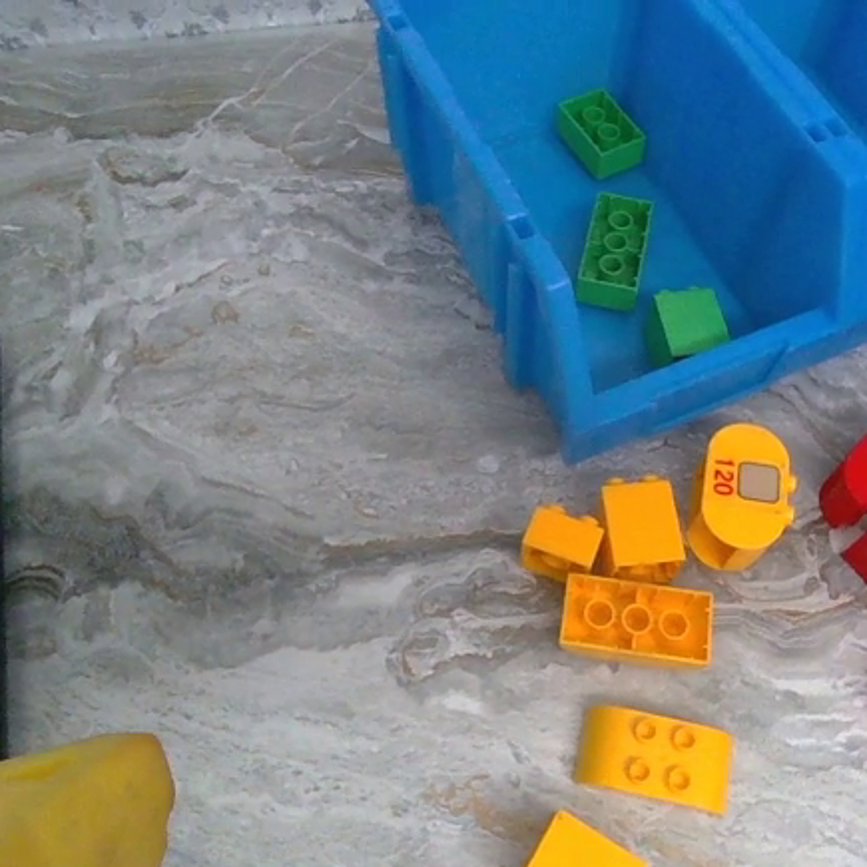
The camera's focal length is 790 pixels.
Operator: Is the orange lego near (648, 756) narrow enough to fit between fingers that open to 0.59 inches?
Robot: no
Operator: Keeping the blue bin near (862, 164) where it is, which way must the orange lego near (648, 756) be moved to reach it, right or left?
Robot: right
Operator: Down or up in the picture: which way must the orange lego near (648, 756) go to end up at the blue bin near (862, 164)?
Robot: up
Operator: The blue bin near (862, 164) is the target. Which way does the green cube brick near (684, 323) have to move in the image to reach it, right or left?
Robot: right
Operator: Compared with the green cube brick near (684, 323), is the blue bin near (862, 164) down or up in the picture?
Robot: up
